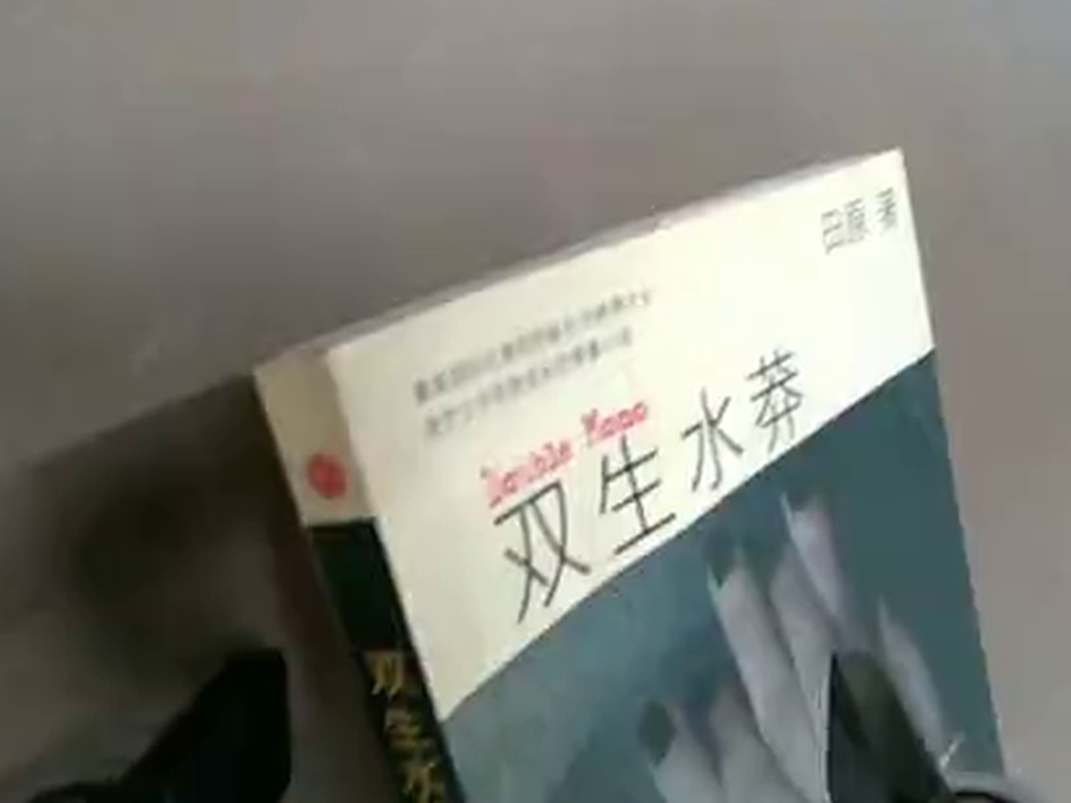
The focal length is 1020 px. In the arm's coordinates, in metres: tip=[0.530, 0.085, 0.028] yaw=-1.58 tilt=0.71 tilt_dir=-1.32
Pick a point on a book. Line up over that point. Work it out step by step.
Book: at (676, 572)
Spot straight below the gripper: (563, 676)
Gap right in the image ≈ 0.023 m
Gap up in the image ≈ 0.013 m
Image right, in the arm's axes = (cos(yaw), sin(yaw)) = (cos(-1.58), sin(-1.58)) = (-0.009, -1.000)
Image up, in the arm's axes = (-sin(yaw), cos(yaw)) = (1.000, -0.009)
Move = gap right * image right + gap up * image up = 0.023 * (-0.009, -1.000) + 0.013 * (1.000, -0.009) = (0.013, -0.023) m
Target = tip + move = (0.530, 0.085) + (0.013, -0.023) = (0.543, 0.062) m
Distance to move = sqrt(0.013^2 + (-0.023)^2) = 0.026 m
Lined up before the move (within 0.02 m)? 0.026 >= 0.02, so no
